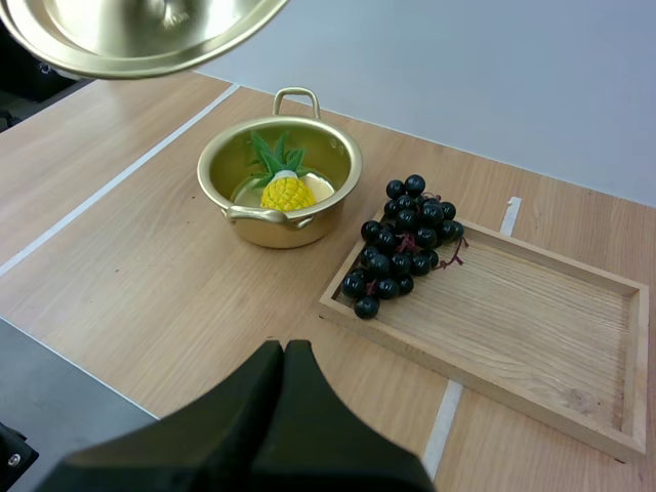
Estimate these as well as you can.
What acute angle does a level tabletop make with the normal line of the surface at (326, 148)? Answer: 9 deg
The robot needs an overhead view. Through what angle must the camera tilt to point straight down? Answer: 40 deg
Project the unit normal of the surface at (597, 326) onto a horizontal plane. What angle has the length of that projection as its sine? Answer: 1 deg
